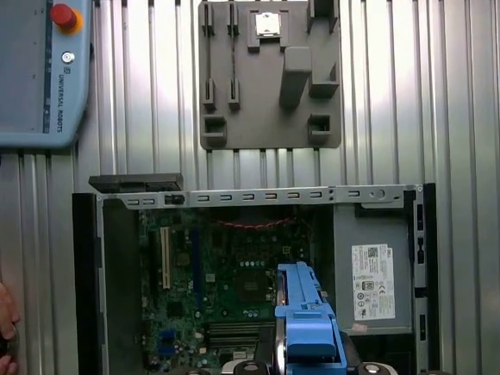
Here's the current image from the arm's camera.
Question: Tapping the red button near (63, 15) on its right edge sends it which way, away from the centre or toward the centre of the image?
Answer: away from the centre

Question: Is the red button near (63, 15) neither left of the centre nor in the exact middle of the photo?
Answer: no

